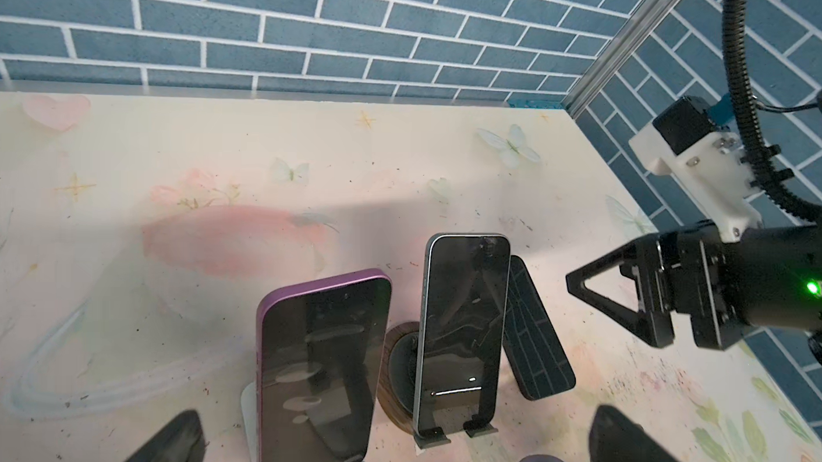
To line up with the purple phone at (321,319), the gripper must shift left.
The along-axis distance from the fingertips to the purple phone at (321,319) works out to 8.4 cm.
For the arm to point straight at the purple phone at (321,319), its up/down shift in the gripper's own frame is 5.3 cm down.
